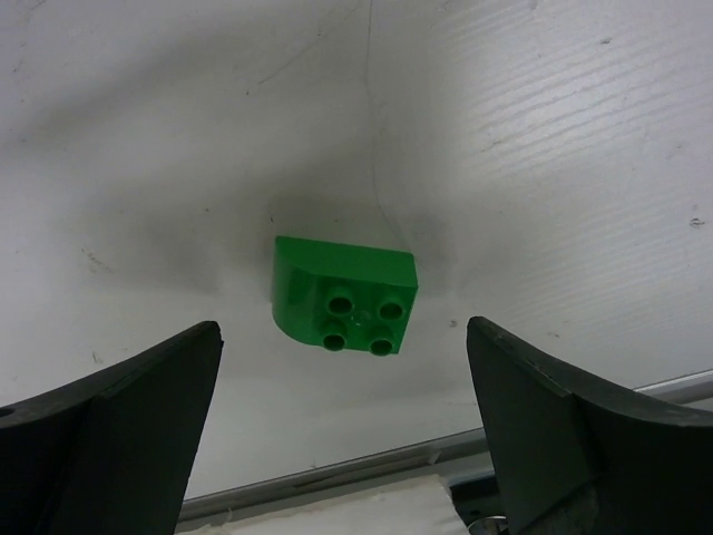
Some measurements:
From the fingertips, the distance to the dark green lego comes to 1.7 centimeters.
